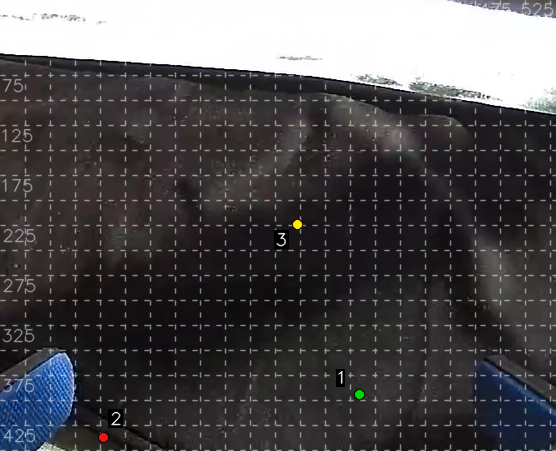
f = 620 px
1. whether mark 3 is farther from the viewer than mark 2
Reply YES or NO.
YES
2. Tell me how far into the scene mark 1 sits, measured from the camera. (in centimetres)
24.0
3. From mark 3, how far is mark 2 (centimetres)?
13.2
